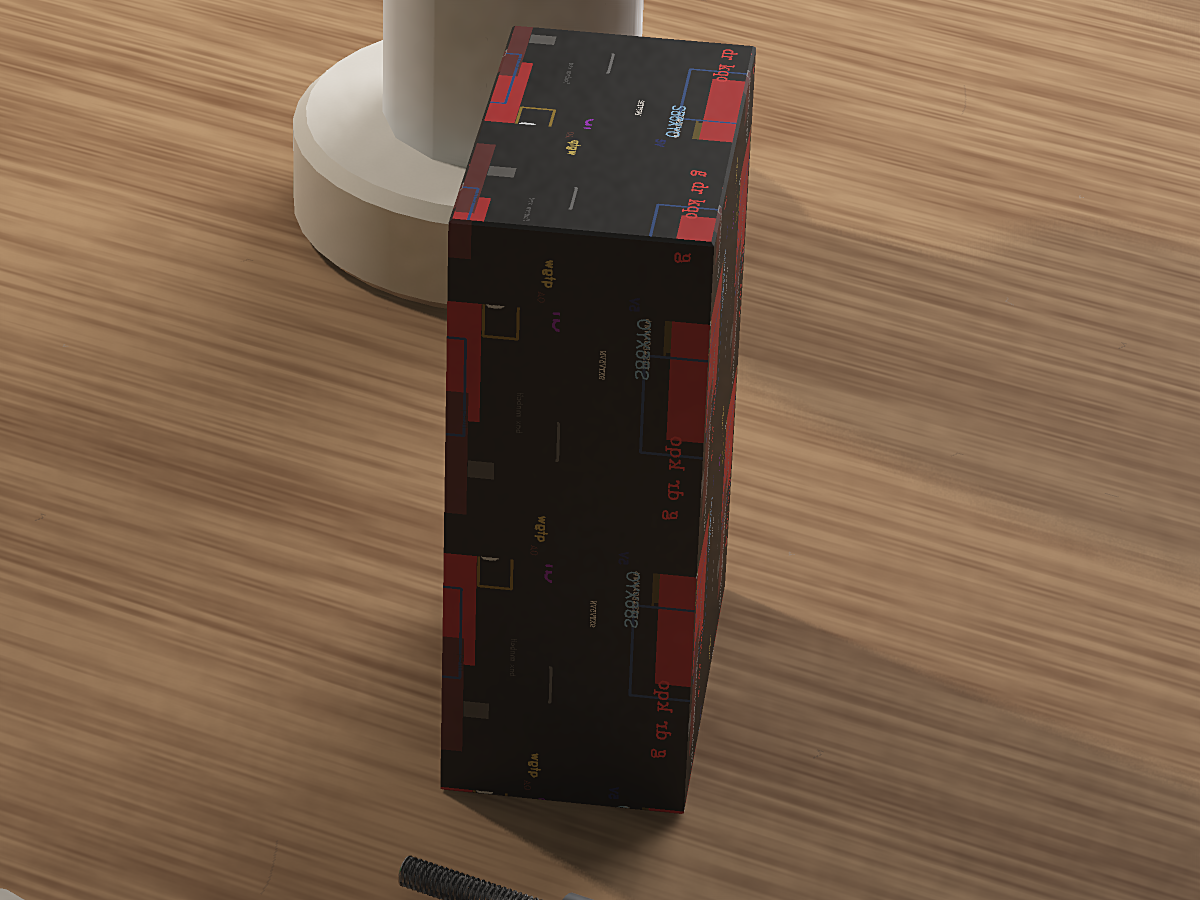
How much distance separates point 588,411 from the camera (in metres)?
0.961

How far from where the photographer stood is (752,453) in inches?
45.80

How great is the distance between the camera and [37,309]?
1.219m

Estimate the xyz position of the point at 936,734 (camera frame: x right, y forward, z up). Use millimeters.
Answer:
(86, 1052, -73)

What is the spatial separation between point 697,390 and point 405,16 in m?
0.298

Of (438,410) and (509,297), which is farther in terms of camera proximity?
(438,410)

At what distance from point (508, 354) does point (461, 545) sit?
2.17 inches

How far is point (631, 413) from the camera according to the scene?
3.149 ft

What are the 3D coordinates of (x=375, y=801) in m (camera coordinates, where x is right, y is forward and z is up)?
(-0.056, 1.021, -0.087)

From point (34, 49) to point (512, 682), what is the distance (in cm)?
43.7

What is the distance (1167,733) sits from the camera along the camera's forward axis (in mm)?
1056

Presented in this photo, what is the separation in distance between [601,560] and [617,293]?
0.074m

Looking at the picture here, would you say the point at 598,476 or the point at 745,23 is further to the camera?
the point at 745,23

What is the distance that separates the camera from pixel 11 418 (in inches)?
45.93

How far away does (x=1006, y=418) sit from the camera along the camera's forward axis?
1.184m

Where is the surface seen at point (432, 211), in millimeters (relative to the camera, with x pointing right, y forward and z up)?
(-49, 1208, 70)

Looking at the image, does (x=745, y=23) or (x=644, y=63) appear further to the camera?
(x=745, y=23)

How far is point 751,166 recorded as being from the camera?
1309 millimetres

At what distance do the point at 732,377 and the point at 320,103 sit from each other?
25.7 cm

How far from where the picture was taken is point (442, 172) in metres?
1.225

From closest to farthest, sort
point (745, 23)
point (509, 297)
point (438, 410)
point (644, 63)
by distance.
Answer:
1. point (509, 297)
2. point (644, 63)
3. point (438, 410)
4. point (745, 23)

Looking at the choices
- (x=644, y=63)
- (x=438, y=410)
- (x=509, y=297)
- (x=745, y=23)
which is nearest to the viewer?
(x=509, y=297)

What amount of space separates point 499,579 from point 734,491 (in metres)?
0.170
